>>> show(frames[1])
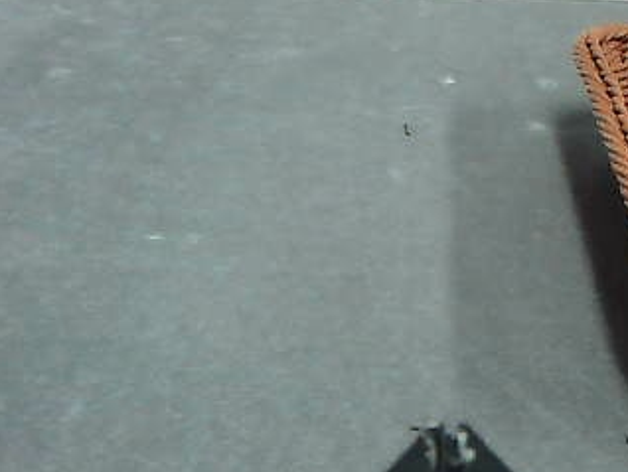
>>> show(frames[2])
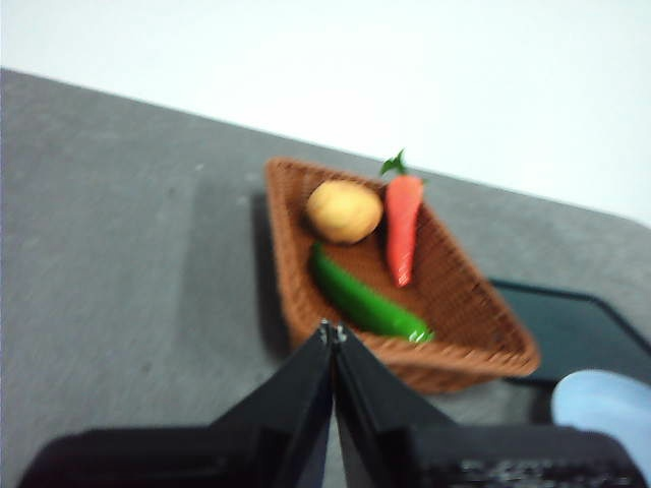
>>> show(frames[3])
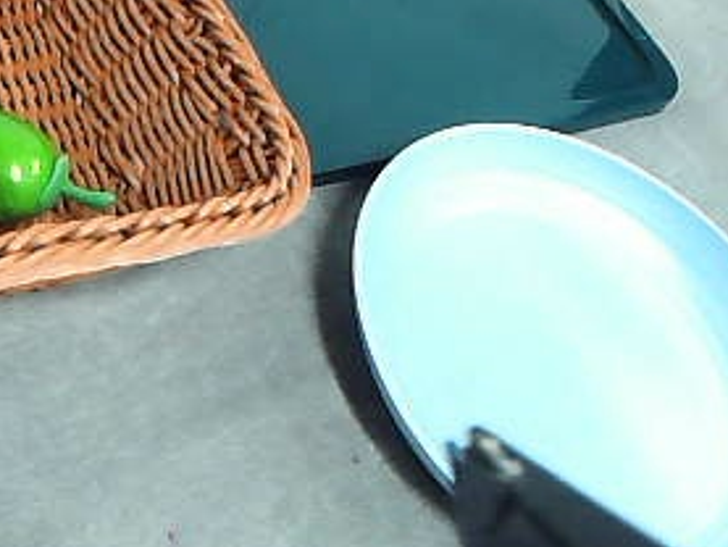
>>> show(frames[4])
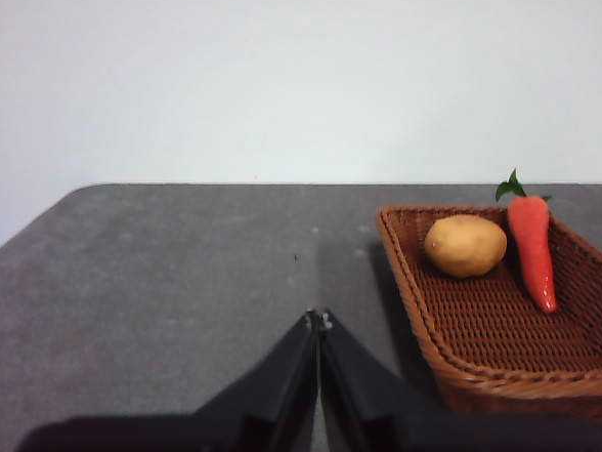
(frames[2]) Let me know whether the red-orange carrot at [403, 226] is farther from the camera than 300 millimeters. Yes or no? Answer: Yes.
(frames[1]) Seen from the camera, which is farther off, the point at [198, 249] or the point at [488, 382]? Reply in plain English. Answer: Of the point at [198, 249] and the point at [488, 382], the one with the larger depth is the point at [198, 249].
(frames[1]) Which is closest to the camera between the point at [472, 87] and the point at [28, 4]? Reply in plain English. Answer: Checking the point at [472, 87] against the point at [28, 4], the one with less depth is the point at [472, 87].
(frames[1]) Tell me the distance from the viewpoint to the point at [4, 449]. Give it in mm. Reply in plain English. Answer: The camera is separated from the point at [4, 449] by 295 millimeters.
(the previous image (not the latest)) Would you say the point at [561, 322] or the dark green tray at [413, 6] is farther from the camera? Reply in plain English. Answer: From the camera's viewpoint, the farther of the point at [561, 322] and the dark green tray at [413, 6] is the dark green tray at [413, 6].
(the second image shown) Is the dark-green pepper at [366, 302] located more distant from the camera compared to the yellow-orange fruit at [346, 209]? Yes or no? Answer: No.
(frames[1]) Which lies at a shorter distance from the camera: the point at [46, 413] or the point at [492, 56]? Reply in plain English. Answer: Of the point at [492, 56] and the point at [46, 413], the one nearer the lens is the point at [46, 413].
